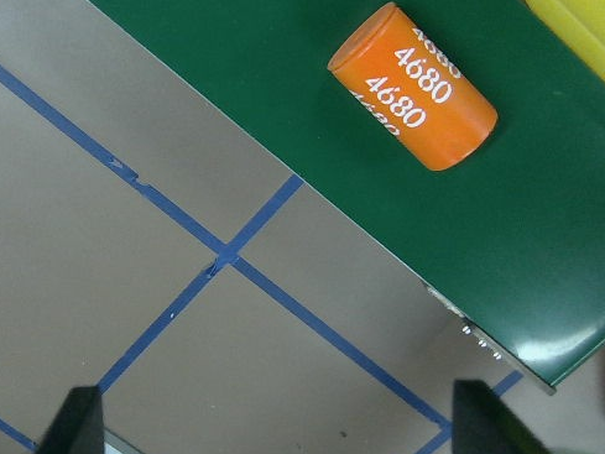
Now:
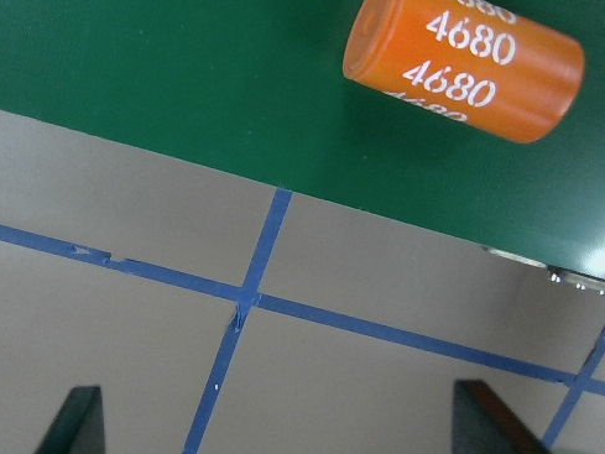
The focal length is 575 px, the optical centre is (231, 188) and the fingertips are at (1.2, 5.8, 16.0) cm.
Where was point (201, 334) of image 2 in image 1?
[178, 268]
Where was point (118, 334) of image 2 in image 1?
[114, 240]
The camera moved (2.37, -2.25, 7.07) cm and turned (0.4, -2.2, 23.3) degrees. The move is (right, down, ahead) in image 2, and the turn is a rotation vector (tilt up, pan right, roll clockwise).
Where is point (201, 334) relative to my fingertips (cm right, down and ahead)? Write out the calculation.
Match in image 1: (178, 268)
Lens distortion: small
Without the rotation = (178, 268) rotated by (-0.4, 2.2, -23.3) degrees = (236, 282)
Shift in y = 282 - 334 = -52 px
Pixels from centre = 282 - 188 = 94 px
Depth = (focal length * move down - pixels from centre * move ahead) / shift = (575 * (-2.25) - 94 * 7.07) / (-52) = (-1293.75 - 664.58) / (-52) = -1958.33 / (-52) = 37.7 cm
Right of the camera = (x - centre x) * depth / focal length = (201 - 231) * 37.7 / 575 = -2.0 cm
Down from the camera = (y - centre y) * depth / focal length = (334 - 188) * 37.7 / 575 = 9.6 cm
From the fingertips = (right, down, depth) - fingertips = (-2.0, 9.6, 37.7) - (1.2, 5.8, 16.0) = (-3.2, 3.8, 21.7) cm
If I closed now, would that point be between the fingertips? no
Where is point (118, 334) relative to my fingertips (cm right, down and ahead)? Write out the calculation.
Match in image 1: (114, 240)
Lens distortion: small
Without the rotation = (114, 240) rotated by (-0.4, 2.2, -23.3) degrees = (167, 281)
Shift in y = 281 - 334 = -53 px
Pixels from centre = 281 - 188 = 93 px
Depth = (focal length * move down - pixels from centre * move ahead) / shift = (575 * (-2.25) - 93 * 7.07) / (-53) = (-1293.75 - 657.51) / (-53) = -1951.26 / (-53) = 36.8 cm
Right of the camera = (x - centre x) * depth / focal length = (118 - 231) * 36.8 / 575 = -7.2 cm
Down from the camera = (y - centre y) * depth / focal length = (334 - 188) * 36.8 / 575 = 9.3 cm
From the fingertips = (right, down, depth) - fingertips = (-7.2, 9.3, 36.8) - (1.2, 5.8, 16.0) = (-8.4, 3.5, 20.8) cm
If I closed now, would that point be between the fingertips? no
